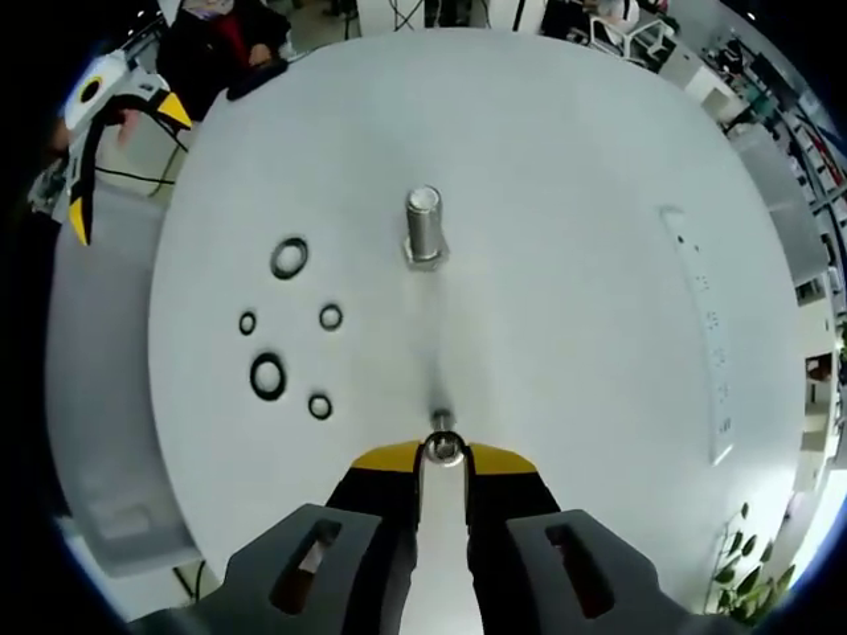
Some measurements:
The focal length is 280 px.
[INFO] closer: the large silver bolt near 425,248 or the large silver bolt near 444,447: large silver bolt near 444,447
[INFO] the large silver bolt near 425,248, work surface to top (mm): 66
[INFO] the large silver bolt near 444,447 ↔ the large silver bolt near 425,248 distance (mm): 114
